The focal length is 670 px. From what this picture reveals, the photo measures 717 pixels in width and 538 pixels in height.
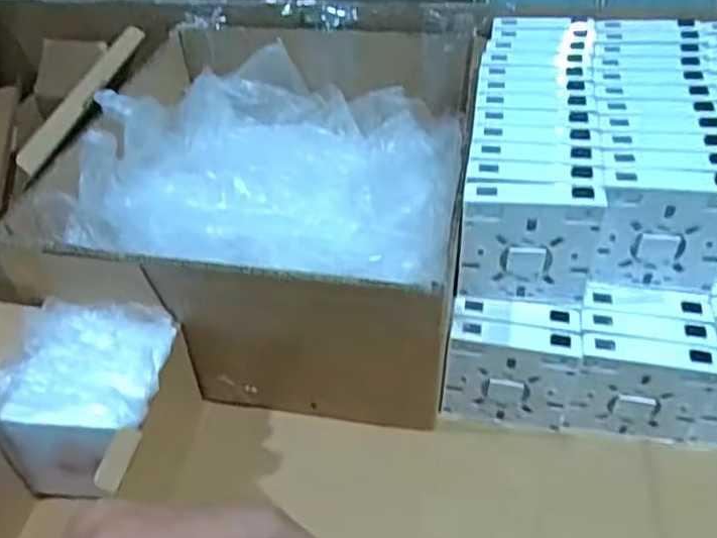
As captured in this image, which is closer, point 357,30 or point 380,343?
point 380,343

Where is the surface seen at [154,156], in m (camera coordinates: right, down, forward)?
(-0.170, -0.093, 0.554)

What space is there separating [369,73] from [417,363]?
325 mm

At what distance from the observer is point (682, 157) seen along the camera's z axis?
44.3cm

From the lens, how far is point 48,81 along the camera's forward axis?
0.692m

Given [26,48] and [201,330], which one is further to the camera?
[26,48]

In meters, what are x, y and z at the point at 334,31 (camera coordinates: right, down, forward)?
(-0.023, -0.224, 0.636)

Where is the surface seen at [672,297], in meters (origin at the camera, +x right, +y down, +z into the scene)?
(0.219, 0.020, 0.478)

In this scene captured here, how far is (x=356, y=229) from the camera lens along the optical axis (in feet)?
1.708

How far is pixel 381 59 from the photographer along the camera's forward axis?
65.3cm

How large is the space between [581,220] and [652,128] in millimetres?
102

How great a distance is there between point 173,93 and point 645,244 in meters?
0.431

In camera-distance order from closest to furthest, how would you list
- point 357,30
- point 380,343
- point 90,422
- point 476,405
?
point 90,422
point 380,343
point 476,405
point 357,30

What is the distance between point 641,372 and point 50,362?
15.00 inches

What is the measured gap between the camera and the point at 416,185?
0.586 meters

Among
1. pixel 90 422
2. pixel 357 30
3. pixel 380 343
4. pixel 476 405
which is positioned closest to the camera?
pixel 90 422

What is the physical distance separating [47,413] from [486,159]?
32.5 cm

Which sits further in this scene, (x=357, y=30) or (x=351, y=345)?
(x=357, y=30)

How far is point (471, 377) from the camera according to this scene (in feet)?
1.569

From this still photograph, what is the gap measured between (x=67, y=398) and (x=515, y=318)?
0.296m

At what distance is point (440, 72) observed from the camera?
0.625 m

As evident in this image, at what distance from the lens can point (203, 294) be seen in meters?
0.441

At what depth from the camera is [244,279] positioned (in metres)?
0.428
